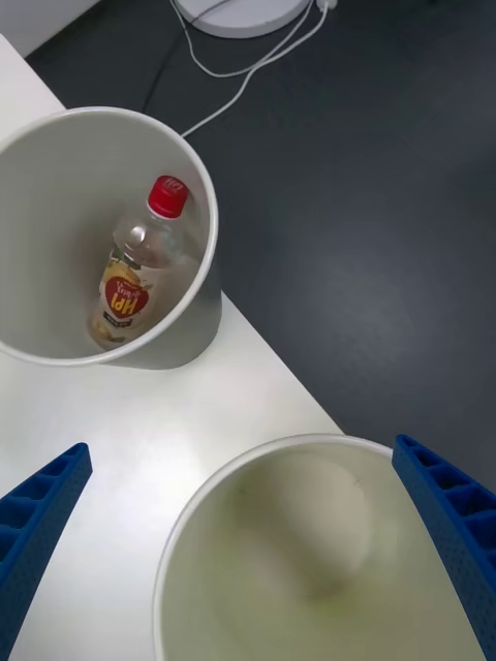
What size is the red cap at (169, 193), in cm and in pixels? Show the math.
True size ~ 3.7 cm
Edge pixels: (159, 215), (177, 179)
Apparent size = sqrt((177 - 159)**2 + (215 - 179)**2) = 40 px
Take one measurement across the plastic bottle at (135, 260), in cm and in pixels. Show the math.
True size ~ 5.7 cm
Edge pixels: (111, 254), (167, 270)
Apparent size = sqrt((167 - 111)**2 + (270 - 254)**2) = 58 px
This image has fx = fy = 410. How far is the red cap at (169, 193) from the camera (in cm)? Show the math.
Depth = focal length * true size / apparent size = 410 * 3.7 / 40 = 37.9 cm
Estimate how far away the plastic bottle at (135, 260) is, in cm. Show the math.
Depth = focal length * true size / apparent size = 410 * 5.7 / 58 = 40.3 cm
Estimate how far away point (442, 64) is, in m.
1.450
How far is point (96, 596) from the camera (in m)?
0.460
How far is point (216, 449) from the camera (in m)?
0.484
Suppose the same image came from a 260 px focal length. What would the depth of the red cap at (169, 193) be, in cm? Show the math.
Depth = focal length * true size / apparent size = 260 * 3.7 / 40 = 24.1 cm
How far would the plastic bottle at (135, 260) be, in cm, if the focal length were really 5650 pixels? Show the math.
Depth = focal length * true size / apparent size = 5650 * 5.7 / 58 = 555.3 cm
